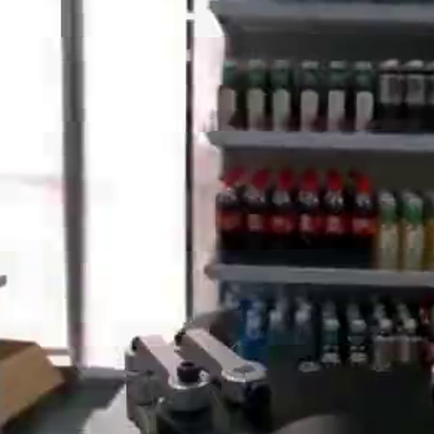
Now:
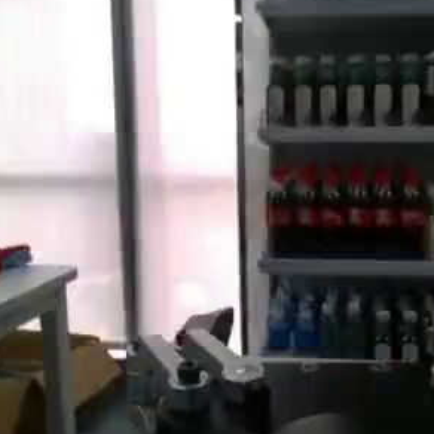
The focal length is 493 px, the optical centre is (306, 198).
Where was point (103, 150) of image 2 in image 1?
[46, 151]
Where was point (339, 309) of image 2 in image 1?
[288, 318]
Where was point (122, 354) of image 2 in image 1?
[67, 361]
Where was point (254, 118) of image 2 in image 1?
[205, 119]
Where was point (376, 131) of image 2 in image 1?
[329, 137]
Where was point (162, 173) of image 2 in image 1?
[110, 173]
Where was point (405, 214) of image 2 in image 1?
[356, 222]
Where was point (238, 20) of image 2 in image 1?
[190, 17]
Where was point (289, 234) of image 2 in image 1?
[238, 240]
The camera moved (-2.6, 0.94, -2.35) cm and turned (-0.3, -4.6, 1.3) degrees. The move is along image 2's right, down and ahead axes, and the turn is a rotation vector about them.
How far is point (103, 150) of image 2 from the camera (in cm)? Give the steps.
Match in image 1: (46, 151)
Lens distortion: small
Without the rotation = (46, 151) rotated by (0.3, 4.6, -1.3) degrees = (94, 155)
Parallax in x = 94 - 103 = -9 px, too small to triangulate
Depth: about 203.7 cm
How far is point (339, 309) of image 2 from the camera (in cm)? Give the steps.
Match in image 1: (288, 318)
Lens distortion: small
Without the rotation = (288, 318) rotated by (0.3, 4.6, -1.3) degrees = (330, 315)
Parallax in x = 330 - 339 = -9 px, too small to triangulate
Depth: about 138.0 cm
